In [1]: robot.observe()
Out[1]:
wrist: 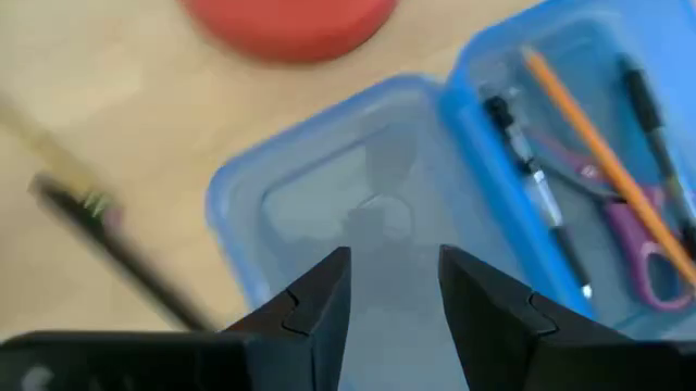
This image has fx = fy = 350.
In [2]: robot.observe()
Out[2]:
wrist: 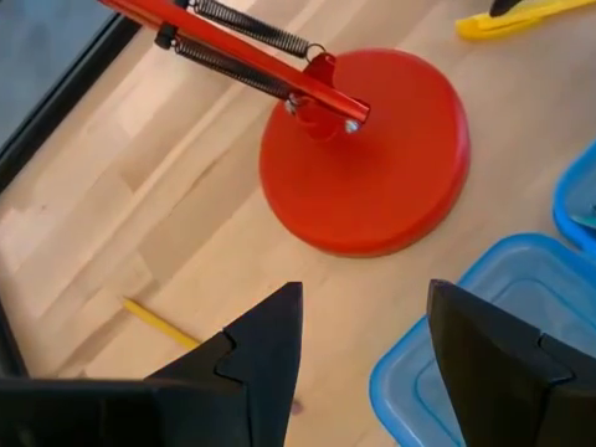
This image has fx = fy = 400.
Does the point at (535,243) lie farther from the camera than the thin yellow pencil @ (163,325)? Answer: no
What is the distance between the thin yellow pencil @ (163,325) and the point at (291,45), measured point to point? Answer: 23.7 cm
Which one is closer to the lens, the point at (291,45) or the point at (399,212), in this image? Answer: the point at (291,45)
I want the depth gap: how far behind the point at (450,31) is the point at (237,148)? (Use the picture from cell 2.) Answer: 5.2 cm
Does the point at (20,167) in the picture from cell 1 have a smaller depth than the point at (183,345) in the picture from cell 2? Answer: yes
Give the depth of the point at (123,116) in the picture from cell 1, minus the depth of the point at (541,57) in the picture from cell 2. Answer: -5.2 cm
